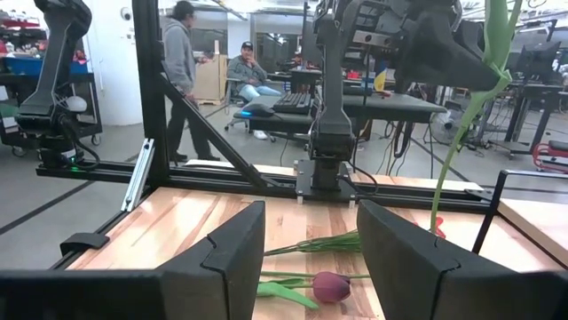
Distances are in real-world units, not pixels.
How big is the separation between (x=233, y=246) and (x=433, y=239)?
5.0cm

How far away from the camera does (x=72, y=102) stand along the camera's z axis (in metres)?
0.630

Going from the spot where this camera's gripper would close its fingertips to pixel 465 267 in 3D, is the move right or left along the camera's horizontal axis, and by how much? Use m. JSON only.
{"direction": "right", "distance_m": 0.027}

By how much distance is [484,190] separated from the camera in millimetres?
676

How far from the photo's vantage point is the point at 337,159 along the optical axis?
582 millimetres

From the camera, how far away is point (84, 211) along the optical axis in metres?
2.072

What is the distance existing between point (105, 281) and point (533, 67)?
5.048m

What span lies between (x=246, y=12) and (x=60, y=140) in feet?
14.325

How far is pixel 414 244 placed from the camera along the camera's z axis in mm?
71

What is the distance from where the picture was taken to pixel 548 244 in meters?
0.255

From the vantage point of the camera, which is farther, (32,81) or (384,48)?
(32,81)

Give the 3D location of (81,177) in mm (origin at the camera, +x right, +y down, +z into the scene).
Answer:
(-457, 36, 641)

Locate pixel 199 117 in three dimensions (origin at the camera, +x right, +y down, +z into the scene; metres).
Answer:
(-0.170, -0.086, 0.572)

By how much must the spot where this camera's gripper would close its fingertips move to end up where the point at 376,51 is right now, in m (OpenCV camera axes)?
(0.073, -0.119, 0.153)

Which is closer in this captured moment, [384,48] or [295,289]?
[384,48]

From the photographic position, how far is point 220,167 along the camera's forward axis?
705 mm

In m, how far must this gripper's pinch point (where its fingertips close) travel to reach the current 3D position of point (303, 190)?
0.491

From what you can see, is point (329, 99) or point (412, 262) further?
point (329, 99)

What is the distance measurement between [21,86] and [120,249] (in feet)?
11.294

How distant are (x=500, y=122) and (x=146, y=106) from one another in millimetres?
4987

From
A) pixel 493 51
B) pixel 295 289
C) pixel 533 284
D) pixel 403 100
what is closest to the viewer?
pixel 533 284

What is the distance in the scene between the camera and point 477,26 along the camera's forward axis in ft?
0.814

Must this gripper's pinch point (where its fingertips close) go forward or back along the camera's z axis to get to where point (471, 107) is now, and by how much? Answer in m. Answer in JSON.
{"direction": "forward", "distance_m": 0.125}

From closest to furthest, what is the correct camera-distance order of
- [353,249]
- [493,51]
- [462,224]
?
[493,51], [353,249], [462,224]

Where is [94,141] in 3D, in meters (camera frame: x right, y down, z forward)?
(-2.266, -0.230, 3.409)

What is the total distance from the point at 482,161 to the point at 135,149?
13.661 feet

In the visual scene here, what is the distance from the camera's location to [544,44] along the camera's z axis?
142.67 inches
